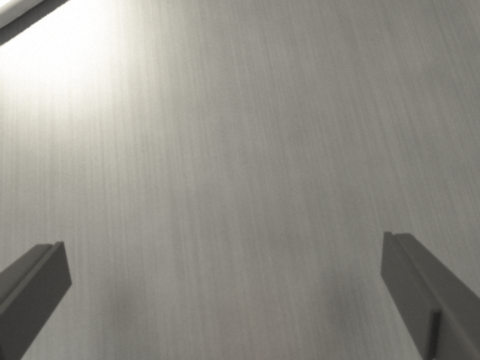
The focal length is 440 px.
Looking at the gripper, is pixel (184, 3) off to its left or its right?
left
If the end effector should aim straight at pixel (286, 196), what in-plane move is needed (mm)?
right: 21, up: 1
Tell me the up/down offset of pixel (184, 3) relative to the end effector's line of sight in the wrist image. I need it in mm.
up: 71
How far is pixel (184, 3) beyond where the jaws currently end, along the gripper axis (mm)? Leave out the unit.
102
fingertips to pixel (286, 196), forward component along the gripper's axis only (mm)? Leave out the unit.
44
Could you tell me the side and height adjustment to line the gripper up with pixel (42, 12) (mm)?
left: 84, up: 67
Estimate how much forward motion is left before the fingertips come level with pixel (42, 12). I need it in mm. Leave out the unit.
98
